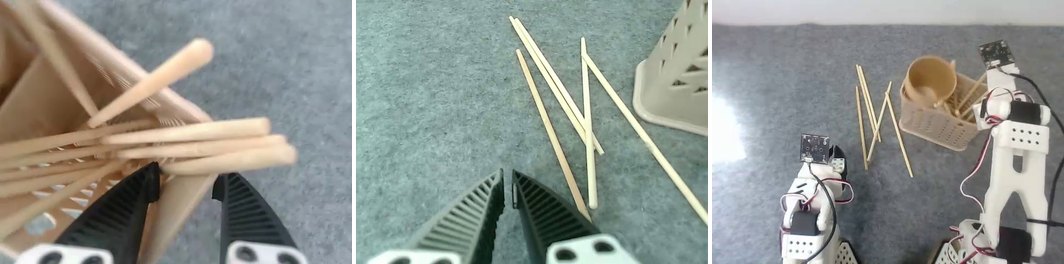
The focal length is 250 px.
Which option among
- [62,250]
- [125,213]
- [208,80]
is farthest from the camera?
[208,80]

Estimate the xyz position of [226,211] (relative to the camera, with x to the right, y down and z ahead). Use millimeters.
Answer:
(17, 30, 96)

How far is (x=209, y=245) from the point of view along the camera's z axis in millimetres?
248

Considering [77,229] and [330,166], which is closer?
[77,229]

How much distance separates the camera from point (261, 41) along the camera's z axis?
0.891 ft

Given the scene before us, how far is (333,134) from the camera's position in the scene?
0.283 m

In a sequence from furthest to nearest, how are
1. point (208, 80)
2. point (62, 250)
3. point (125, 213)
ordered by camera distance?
point (208, 80), point (125, 213), point (62, 250)

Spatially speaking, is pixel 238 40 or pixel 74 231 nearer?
pixel 74 231

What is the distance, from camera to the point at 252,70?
268mm

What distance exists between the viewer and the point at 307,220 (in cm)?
27.1

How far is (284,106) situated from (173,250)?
18.9cm

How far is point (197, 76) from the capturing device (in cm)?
25.5

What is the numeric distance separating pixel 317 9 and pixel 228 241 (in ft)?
1.006

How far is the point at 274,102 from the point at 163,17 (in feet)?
0.480

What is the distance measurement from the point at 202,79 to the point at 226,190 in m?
0.168

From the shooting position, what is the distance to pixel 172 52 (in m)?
0.252

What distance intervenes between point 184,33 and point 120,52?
0.224 ft

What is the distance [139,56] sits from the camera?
0.245m

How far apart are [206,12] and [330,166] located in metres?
0.217

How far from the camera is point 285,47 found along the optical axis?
10.91 inches

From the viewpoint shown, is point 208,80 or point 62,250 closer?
point 62,250

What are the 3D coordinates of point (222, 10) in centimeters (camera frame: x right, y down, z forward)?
(4.4, -12.9, 26.5)

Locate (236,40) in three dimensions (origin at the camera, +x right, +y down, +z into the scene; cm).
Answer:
(5.9, -9.8, 26.6)
